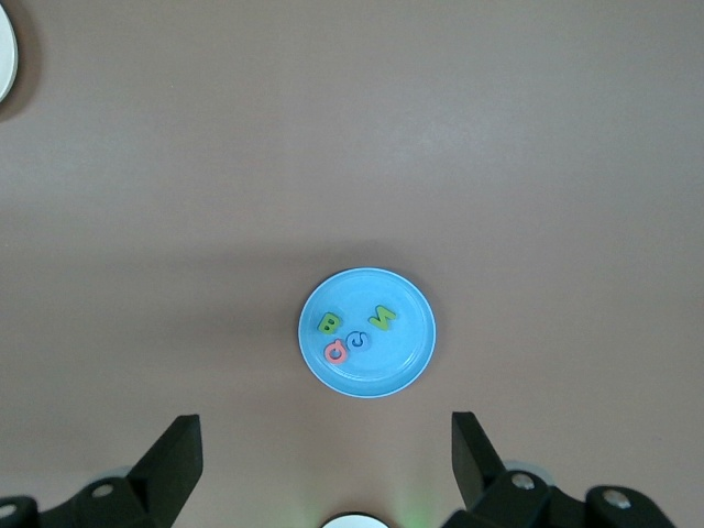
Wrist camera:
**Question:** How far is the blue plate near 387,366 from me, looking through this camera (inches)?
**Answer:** About 25.3 in

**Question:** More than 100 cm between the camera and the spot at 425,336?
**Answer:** No

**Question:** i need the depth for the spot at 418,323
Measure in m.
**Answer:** About 0.625 m

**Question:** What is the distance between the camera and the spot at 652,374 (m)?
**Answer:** About 0.638 m

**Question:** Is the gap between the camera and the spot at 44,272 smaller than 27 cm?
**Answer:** No

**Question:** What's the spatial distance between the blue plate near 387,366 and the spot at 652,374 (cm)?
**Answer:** About 40.2 cm

